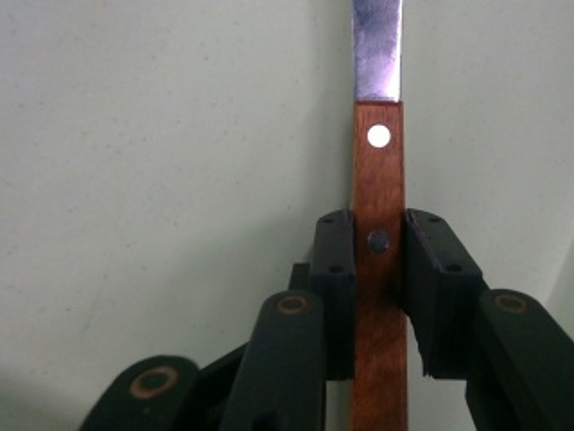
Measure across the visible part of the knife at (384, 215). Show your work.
True size: about 1.1 cm
Opposite edges: (354, 215), (402, 215)
Size in the image = 402 - 354 = 48 px
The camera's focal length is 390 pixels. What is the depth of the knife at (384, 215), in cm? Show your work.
Distance from the camera = focal length * true size / size in the image = 390 * 1.1 / 48 = 8.9 cm
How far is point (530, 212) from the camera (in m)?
0.148
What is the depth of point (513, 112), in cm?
14.7
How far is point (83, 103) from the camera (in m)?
0.096
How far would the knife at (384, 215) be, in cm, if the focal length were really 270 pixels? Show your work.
Distance from the camera = focal length * true size / size in the image = 270 * 1.1 / 48 = 6.2 cm
